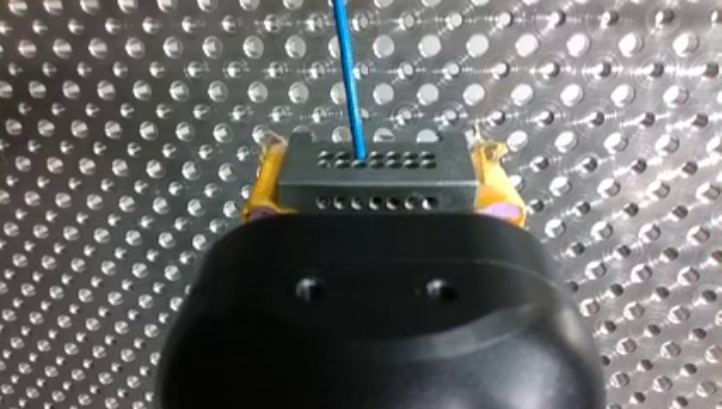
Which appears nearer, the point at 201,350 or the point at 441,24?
the point at 201,350

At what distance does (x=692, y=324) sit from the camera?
0.241m

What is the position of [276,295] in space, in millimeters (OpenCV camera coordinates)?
(-12, 12, 71)

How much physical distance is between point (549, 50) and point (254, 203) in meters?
0.156

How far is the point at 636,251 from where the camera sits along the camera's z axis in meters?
0.234

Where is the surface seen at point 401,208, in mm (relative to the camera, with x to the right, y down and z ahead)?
(9, 0, 113)

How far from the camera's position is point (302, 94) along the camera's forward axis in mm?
238

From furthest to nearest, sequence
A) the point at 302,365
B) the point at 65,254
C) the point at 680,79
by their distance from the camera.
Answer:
the point at 65,254
the point at 680,79
the point at 302,365

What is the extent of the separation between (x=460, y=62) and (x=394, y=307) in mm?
173

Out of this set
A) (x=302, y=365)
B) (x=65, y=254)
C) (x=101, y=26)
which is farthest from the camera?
(x=65, y=254)

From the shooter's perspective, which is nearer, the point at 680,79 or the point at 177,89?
the point at 680,79

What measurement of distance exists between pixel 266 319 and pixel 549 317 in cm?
3.9

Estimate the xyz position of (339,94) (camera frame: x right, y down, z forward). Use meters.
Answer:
(-0.009, -0.053, 0.235)

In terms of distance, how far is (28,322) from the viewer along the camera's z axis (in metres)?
0.325

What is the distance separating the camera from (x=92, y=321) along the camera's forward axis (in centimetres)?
31.7

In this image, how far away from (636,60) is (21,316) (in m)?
0.369

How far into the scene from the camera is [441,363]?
0.211 ft

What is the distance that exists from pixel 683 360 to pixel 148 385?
0.994 ft

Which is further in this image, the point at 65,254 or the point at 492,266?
the point at 65,254

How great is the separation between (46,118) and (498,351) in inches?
11.05

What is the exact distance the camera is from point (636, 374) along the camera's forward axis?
0.256m

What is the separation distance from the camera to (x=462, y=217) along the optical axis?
0.088 meters

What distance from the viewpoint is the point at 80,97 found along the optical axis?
26.1 centimetres
